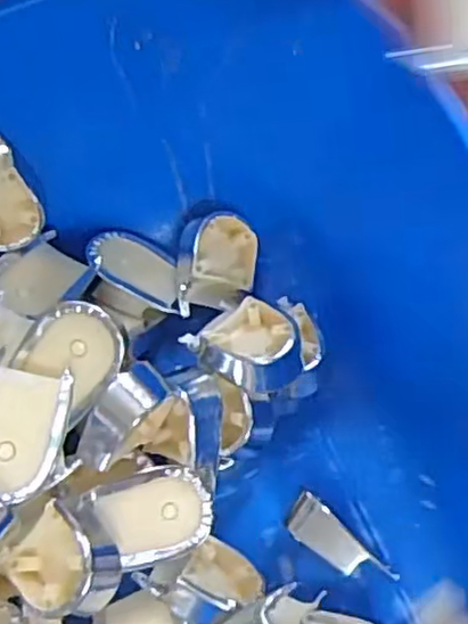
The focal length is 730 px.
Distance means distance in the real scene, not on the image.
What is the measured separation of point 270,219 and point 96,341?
0.156 metres

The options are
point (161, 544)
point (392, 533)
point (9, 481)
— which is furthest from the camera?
point (392, 533)

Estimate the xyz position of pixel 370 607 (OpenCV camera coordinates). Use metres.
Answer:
(0.083, 0.178, 0.441)

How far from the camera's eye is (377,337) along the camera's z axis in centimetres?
46.9

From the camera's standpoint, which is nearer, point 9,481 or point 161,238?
point 9,481

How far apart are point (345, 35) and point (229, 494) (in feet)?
0.926

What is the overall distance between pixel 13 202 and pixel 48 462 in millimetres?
155

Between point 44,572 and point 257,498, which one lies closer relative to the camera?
point 44,572

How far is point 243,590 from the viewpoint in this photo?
1.401 ft

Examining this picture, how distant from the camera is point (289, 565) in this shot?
45.2 centimetres

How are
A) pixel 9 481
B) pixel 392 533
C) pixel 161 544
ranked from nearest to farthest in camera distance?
1. pixel 9 481
2. pixel 161 544
3. pixel 392 533

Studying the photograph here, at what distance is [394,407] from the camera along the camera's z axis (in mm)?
464

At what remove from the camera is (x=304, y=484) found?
468mm

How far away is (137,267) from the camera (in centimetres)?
47.1

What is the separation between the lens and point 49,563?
38.2 centimetres

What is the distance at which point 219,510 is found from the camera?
459mm

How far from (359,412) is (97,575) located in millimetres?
190

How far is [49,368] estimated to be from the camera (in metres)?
0.391

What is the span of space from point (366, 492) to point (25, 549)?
0.677 ft

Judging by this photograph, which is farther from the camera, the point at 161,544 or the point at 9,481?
the point at 161,544

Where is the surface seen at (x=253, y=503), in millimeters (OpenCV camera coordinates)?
(13, 121, 462)

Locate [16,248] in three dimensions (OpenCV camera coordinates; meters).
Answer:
(-0.130, -0.038, 0.441)

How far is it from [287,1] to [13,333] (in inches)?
9.17
